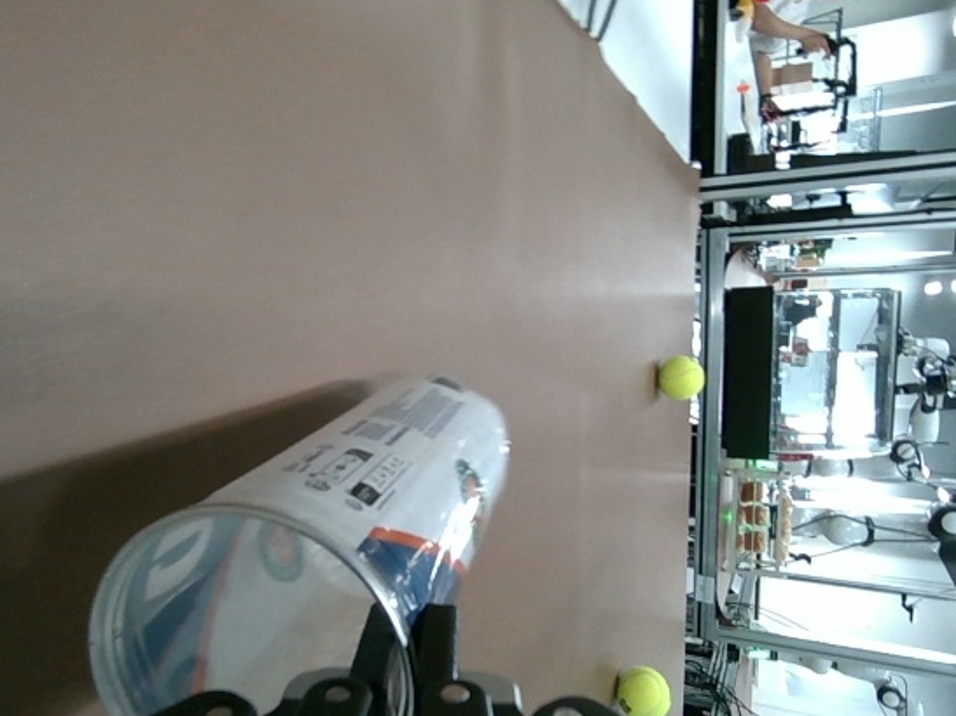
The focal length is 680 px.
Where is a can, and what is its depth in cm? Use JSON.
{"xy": [245, 592], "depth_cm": 20.3}
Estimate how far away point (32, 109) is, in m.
0.186
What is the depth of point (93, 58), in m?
0.201
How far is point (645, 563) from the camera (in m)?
1.014
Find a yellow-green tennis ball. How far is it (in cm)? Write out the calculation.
Location: (680, 374)
Endpoints: (680, 355), (680, 399)
Apparent span = 399 - 355 = 44 px
Real span ~ 6.7 cm
Depth = focal length * real span / apparent span = 680 * 6.7 / 44 = 103.5 cm
